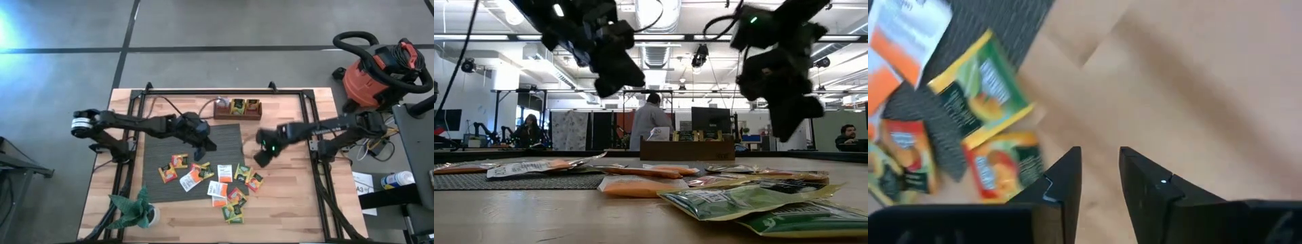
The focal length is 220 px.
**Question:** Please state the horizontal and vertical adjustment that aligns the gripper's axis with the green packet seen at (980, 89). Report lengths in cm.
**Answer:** Left: 9.0 cm, up: 2.0 cm.

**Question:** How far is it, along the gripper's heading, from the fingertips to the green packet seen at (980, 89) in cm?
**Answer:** 7.3 cm.

